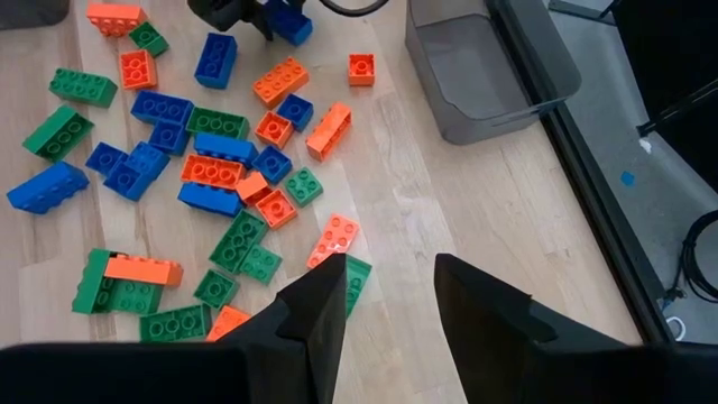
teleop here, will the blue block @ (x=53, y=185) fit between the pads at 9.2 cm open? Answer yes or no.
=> Yes.
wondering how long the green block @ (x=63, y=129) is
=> 6.3 cm.
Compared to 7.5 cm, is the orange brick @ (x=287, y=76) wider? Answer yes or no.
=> No.
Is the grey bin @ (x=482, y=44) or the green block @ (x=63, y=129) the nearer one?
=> The green block.
